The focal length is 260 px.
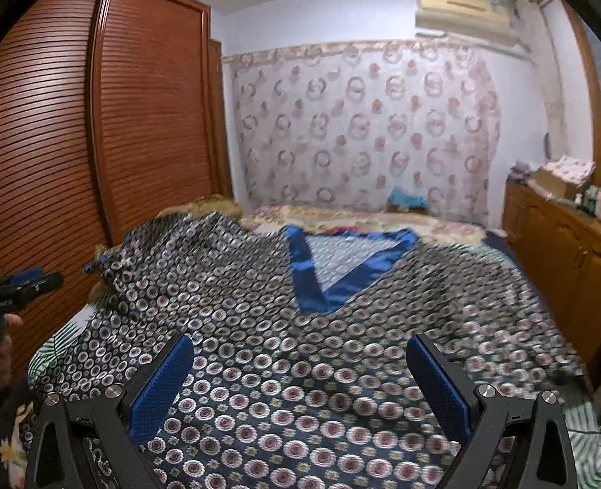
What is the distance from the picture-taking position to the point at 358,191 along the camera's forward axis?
209.4 cm

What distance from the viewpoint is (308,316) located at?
0.978ft

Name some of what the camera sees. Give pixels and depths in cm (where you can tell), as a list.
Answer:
- curtain (364, 124): 187.8 cm
- wooden cabinet (573, 249)

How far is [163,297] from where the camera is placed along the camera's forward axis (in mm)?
323

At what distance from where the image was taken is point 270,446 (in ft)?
0.494

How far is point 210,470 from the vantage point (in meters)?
0.127

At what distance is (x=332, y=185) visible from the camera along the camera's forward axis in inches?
84.66

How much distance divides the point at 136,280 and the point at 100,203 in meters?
0.683

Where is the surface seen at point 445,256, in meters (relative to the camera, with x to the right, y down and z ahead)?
(0.240, 0.016, 0.395)

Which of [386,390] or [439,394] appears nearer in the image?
[439,394]

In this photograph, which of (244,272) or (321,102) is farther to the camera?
(321,102)

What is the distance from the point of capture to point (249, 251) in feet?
1.511

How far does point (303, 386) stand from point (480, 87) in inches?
89.11

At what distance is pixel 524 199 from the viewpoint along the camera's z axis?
1340mm

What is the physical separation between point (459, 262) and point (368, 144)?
178.8 cm

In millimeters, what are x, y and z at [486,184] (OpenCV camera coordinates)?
(1438, -500, 1666)

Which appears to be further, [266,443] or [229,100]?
[229,100]

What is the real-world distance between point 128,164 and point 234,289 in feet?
2.770
